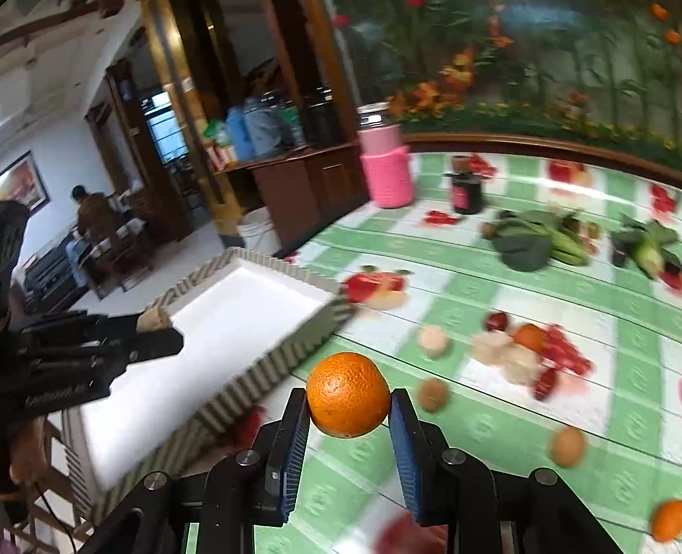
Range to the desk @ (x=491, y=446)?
0.17 metres

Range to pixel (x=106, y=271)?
2.79 metres

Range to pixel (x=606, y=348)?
0.20 metres

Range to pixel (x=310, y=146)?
1.54 metres

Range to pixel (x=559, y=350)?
0.22 metres

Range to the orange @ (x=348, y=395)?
0.10 metres

